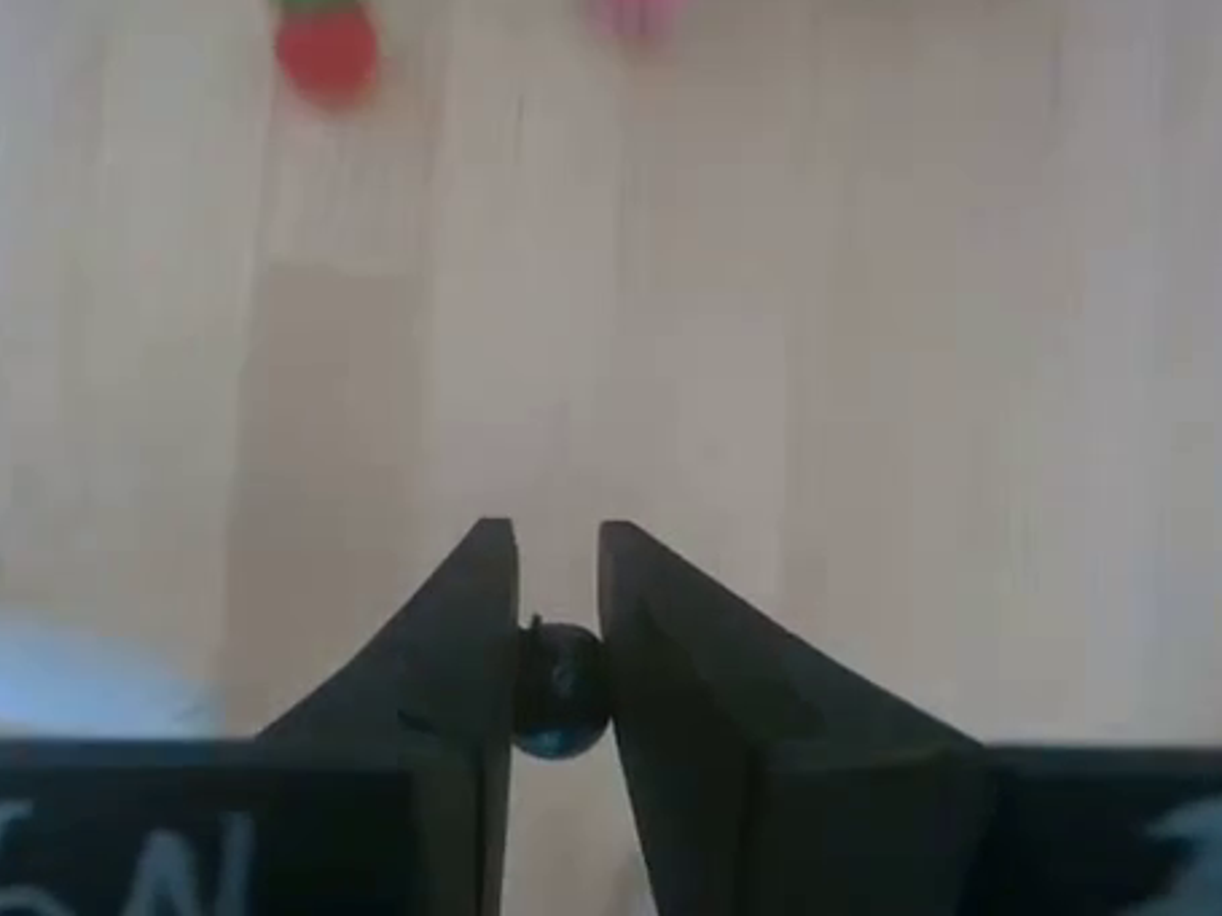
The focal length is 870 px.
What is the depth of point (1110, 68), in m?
0.22
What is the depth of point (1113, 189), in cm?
22.1
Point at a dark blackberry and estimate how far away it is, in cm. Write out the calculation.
Location: (557, 680)
Endpoints: (557, 757), (568, 624)
Apparent span = √((568 − 557)² + (757 − 624)²) = 133 px
Physical span ≈ 1.4 cm
Distance = focal length × physical span / apparent span = 870 × 1.4 / 133 = 9.2 cm
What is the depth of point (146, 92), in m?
0.23
